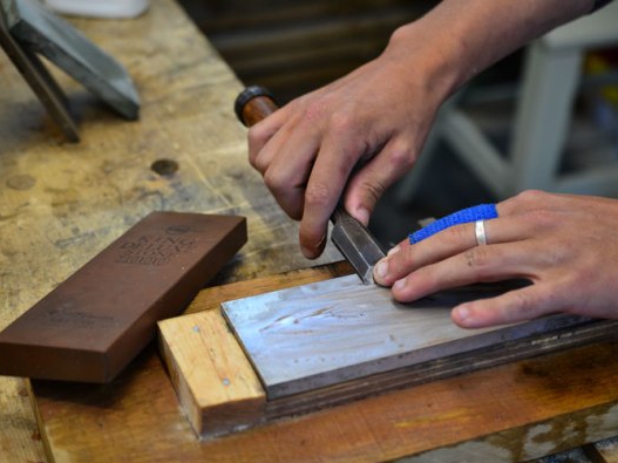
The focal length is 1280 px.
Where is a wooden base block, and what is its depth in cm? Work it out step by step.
Location: (210, 373)
Opposite edges: (178, 317), (242, 427)
Apparent size = √((242 − 178)² + (427 − 317)²) = 127 px
Physical size ≈ 6.7 cm
Distance from the camera = focal length × physical size / apparent size = 1280 × 6.7 / 127 = 67.5 cm
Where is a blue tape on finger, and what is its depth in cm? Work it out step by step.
Location: (455, 220)
Opposite edges: (409, 237), (495, 206)
Apparent size = √((495 − 409)² + (237 − 206)²) = 91 px
Physical size ≈ 5.2 cm
Distance from the camera = focal length × physical size / apparent size = 1280 × 5.2 / 91 = 73.1 cm
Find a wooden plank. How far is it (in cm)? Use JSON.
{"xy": [361, 427], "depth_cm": 66.9}
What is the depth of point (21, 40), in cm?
89.9
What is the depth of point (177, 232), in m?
0.771
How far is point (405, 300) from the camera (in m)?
0.705
